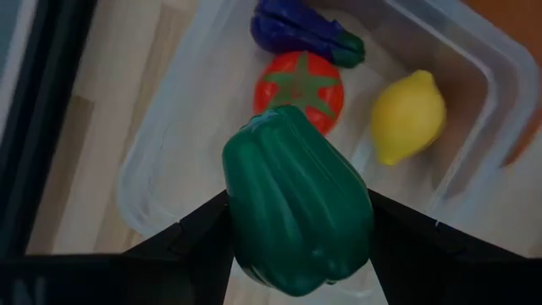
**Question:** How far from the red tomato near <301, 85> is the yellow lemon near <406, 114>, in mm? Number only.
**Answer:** 69

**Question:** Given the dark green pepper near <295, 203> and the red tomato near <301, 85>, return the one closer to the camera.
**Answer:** dark green pepper

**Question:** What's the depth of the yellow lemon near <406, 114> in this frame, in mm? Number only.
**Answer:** 163

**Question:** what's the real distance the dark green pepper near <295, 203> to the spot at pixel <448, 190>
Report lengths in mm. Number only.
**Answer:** 127

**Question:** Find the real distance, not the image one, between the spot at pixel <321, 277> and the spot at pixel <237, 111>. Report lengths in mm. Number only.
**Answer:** 140

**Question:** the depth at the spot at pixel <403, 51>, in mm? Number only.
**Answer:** 179

